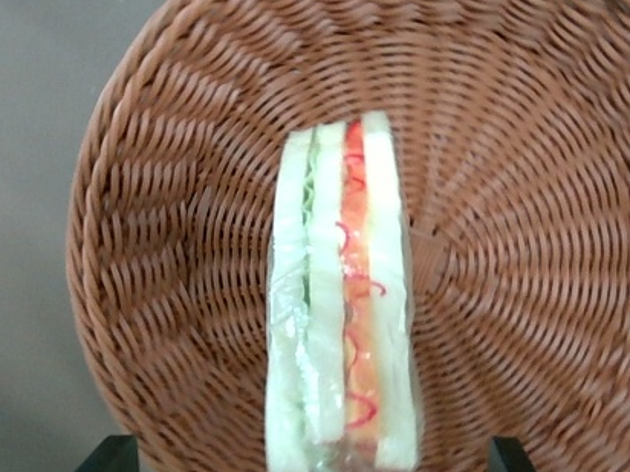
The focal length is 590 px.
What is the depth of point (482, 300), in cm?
28.5
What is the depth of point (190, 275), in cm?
29.5
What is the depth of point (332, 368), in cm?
19.0
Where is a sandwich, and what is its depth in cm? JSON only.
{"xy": [335, 318], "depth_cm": 20.1}
